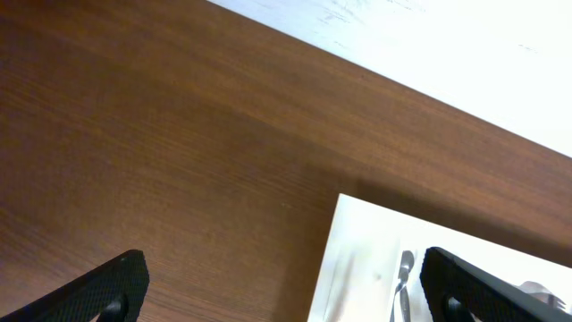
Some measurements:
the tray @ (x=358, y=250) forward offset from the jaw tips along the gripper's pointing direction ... 23.4 centimetres
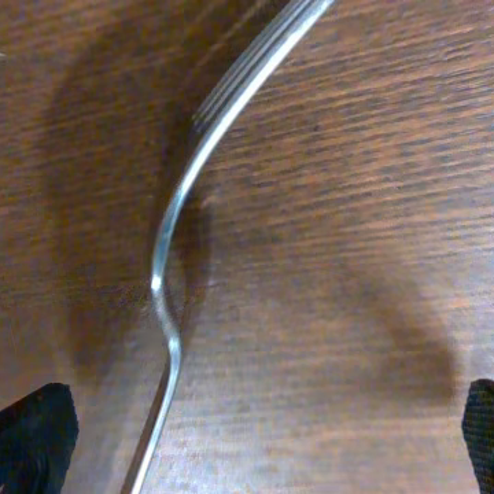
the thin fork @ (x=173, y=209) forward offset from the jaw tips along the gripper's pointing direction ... 1.2 centimetres
